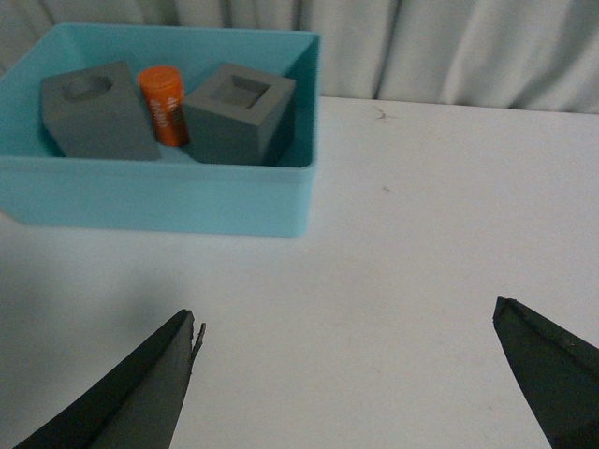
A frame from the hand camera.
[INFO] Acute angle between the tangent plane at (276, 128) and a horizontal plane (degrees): 88
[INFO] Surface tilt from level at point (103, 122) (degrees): 84
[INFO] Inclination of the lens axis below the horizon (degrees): 52
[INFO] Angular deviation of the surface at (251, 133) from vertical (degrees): 3
